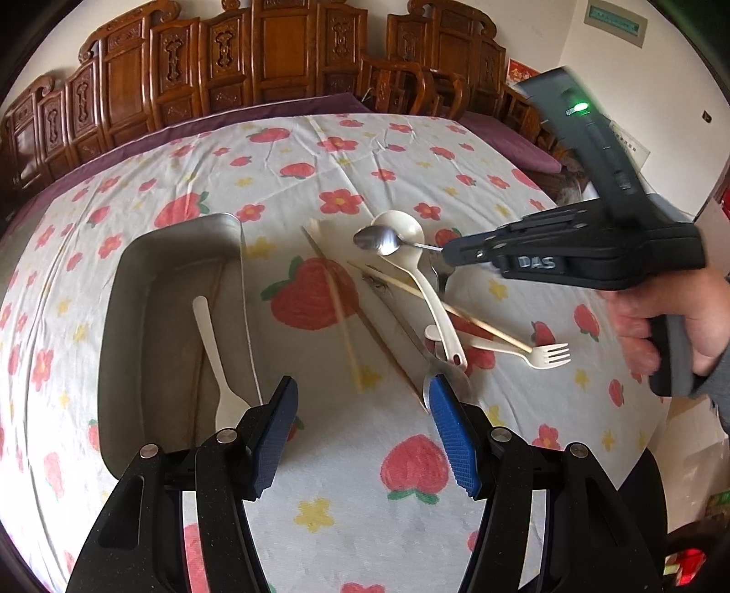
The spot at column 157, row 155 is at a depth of 381 mm.
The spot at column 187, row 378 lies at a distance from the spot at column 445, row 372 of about 204 mm.
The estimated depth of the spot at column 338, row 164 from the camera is 375 mm.
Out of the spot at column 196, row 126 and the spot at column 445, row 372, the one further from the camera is the spot at column 196, row 126.
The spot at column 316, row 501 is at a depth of 154 mm.
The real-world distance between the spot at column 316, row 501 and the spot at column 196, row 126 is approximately 1123 mm.
